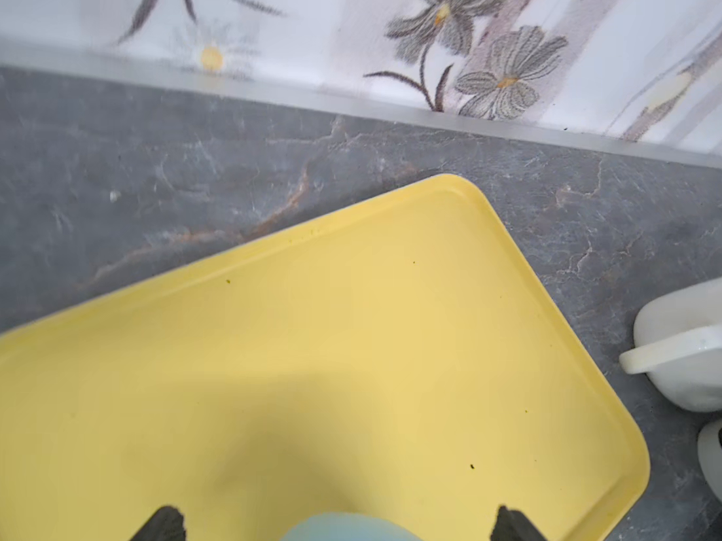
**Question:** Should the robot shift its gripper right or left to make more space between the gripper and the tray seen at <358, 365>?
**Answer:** left

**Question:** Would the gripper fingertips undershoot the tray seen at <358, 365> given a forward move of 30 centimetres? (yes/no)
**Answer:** no

